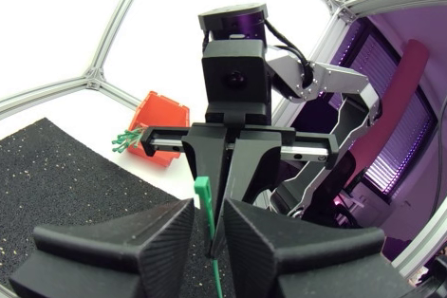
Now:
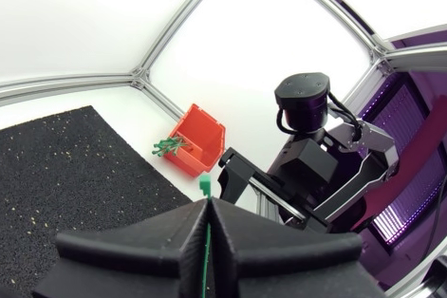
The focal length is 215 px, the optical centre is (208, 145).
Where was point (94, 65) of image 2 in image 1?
[43, 75]
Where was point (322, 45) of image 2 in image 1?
[275, 4]
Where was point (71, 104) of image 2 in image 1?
[26, 121]
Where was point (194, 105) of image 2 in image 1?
[151, 92]
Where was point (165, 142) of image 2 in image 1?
[124, 136]
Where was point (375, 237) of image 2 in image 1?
[370, 190]
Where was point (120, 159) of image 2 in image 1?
[81, 166]
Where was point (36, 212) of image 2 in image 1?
[3, 240]
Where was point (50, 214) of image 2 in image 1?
[17, 239]
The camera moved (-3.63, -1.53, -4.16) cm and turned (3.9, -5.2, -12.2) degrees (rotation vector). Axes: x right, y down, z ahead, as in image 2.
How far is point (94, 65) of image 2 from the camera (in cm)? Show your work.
Same point in image 1: (43, 75)
Lens distortion: too large to triangulate
Depth by eye ≈ 59.0 cm
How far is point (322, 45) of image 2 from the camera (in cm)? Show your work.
Same point in image 1: (275, 4)
Lens distortion: too large to triangulate
Depth by eye ≈ 66.9 cm
